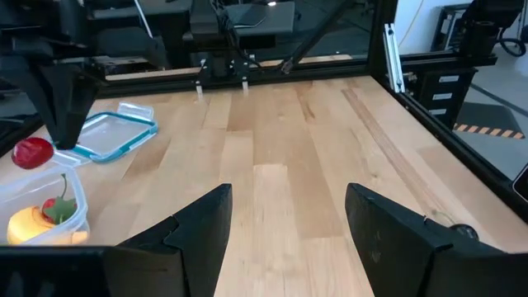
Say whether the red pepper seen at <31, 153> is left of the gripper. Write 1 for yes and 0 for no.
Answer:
1
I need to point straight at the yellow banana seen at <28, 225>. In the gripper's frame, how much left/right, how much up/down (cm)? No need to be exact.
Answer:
left 25 centimeters; down 11 centimeters
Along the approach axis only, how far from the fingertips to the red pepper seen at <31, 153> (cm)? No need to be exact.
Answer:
around 10 centimeters
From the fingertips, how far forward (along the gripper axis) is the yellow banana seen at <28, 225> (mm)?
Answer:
around 130 millimeters
